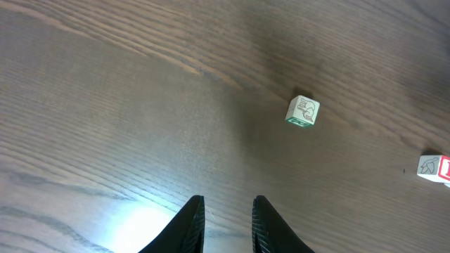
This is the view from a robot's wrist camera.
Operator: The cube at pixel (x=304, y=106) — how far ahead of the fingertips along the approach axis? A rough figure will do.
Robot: 20cm
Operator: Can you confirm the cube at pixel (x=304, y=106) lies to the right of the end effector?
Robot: yep
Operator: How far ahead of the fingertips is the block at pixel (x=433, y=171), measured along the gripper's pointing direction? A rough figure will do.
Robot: 17cm
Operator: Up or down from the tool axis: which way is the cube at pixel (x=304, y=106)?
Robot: down
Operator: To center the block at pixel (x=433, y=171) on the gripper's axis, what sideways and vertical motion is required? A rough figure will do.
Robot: right by 27cm; down by 11cm
